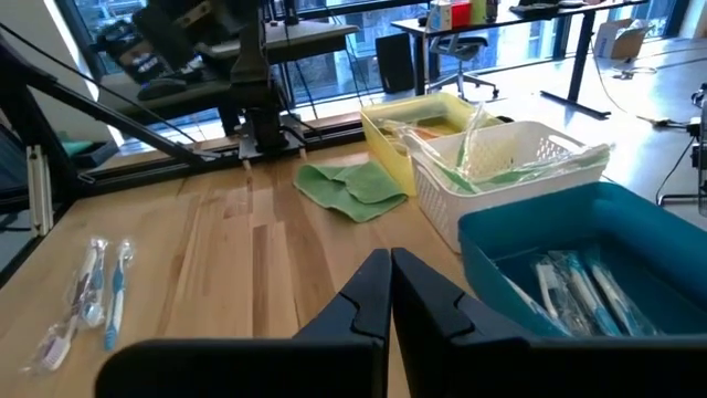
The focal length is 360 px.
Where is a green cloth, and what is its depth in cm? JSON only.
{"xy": [357, 189], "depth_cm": 54.0}
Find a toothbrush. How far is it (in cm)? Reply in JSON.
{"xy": [114, 318], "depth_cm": 37.4}
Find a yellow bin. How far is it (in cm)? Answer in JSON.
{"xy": [435, 105], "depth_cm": 73.6}
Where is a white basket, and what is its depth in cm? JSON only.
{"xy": [519, 143], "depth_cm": 50.6}
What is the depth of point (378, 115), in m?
0.717
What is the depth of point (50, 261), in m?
0.482
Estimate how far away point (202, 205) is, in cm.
57.1
